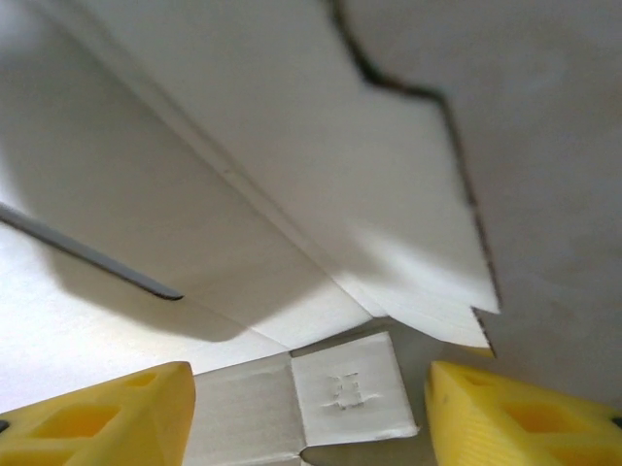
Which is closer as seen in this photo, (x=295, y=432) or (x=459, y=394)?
(x=459, y=394)

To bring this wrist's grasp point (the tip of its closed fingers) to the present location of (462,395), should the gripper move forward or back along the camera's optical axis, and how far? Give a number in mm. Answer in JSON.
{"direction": "back", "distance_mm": 17}

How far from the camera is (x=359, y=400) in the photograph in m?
0.100

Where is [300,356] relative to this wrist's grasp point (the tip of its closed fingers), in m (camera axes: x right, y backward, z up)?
(-0.004, -0.016, 0.001)

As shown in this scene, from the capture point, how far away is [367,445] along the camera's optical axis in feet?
0.320

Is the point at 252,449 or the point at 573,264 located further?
the point at 252,449

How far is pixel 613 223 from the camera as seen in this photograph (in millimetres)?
87

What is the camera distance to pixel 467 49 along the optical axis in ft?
0.365

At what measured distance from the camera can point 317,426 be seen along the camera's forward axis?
0.103m

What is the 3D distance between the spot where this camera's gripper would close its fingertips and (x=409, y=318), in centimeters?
2.9

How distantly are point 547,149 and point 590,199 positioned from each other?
16mm

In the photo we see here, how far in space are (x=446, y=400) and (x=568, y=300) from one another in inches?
1.44

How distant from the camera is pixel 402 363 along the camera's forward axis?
9.8 centimetres

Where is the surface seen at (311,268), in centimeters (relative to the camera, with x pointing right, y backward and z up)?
(0.0, -10.6, -0.9)

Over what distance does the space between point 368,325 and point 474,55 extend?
8.3 centimetres

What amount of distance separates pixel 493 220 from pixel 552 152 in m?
0.022

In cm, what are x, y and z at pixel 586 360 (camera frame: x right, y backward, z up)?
(6.1, -8.3, -2.7)

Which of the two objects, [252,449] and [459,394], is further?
[252,449]

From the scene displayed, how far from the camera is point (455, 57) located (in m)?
0.112

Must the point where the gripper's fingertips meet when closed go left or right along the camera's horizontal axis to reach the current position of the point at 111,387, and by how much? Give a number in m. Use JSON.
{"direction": "left", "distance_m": 0.041}

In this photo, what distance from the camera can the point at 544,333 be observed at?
88mm

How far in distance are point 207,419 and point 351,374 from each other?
49mm

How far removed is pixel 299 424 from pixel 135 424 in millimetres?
53

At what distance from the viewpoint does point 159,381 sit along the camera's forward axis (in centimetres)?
7.9

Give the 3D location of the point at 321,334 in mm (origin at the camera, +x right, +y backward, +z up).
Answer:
(3, -109, -28)
